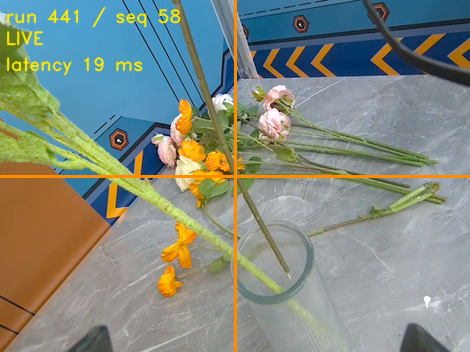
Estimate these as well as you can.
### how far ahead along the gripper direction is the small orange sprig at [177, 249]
31.1 cm.

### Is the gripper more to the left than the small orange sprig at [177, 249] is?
Nope.

